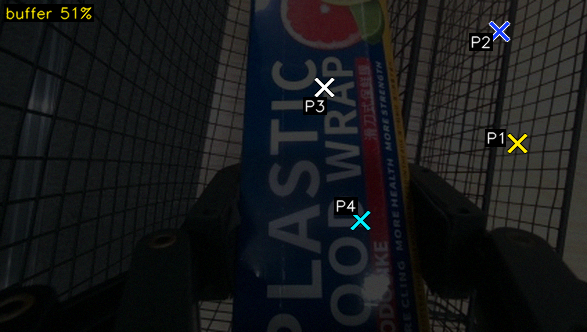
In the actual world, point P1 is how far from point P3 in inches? The estimated distance from point P3 to point P1 is 12.1 inches.
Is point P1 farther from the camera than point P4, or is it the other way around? Of point P1 and point P4, the one farther from the camera is point P1.
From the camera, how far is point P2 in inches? Seen from the camera, point P2 lies at a depth of 12.2 inches.
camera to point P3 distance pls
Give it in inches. The image puts point P3 at a depth of 3.7 inches.
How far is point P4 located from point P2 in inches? The segment joining point P4 and point P2 has a length of 13.3 inches.
